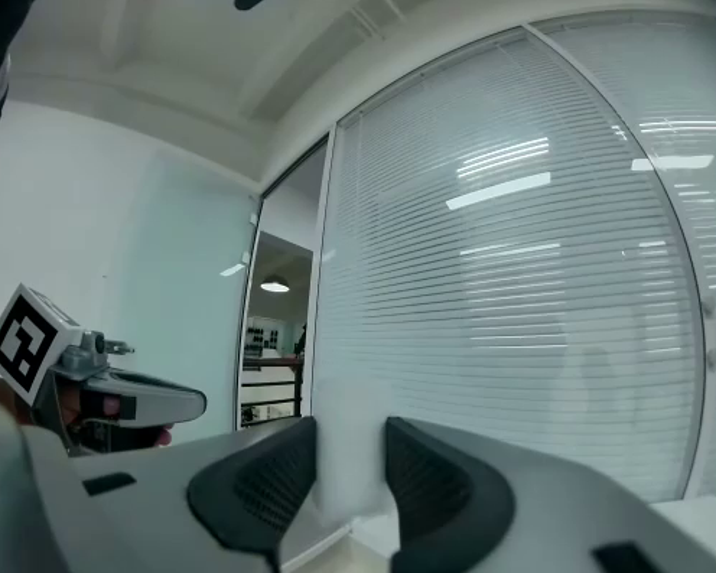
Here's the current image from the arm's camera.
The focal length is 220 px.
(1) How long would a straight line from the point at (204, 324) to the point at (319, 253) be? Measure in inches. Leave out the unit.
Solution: 38.3
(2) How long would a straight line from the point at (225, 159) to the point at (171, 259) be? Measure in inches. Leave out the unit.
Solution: 40.6
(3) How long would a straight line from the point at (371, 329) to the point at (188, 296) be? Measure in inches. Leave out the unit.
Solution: 48.7
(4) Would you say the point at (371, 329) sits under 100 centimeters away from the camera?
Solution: Yes.
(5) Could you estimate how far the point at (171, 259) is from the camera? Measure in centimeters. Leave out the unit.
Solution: 111.8
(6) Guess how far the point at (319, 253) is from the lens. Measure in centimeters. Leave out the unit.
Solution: 90.3
